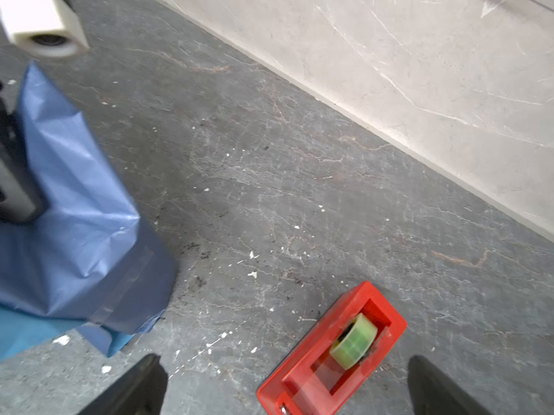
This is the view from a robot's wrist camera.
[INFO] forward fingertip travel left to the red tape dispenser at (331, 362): 9.3 centimetres
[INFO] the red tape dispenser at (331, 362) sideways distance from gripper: Right: 3.8 centimetres
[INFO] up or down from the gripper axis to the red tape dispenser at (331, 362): Down
